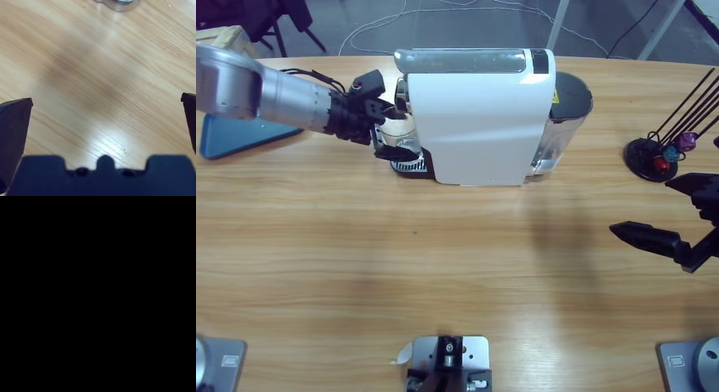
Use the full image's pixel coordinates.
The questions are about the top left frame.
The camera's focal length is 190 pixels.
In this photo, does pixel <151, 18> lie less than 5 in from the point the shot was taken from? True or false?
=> false
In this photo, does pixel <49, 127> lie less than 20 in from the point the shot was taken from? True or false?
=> true
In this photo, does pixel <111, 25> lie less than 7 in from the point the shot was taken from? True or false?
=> false
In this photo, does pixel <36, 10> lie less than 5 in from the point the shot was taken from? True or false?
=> false
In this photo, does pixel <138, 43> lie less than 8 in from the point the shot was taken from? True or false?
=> false
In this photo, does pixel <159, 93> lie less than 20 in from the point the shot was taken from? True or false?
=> true
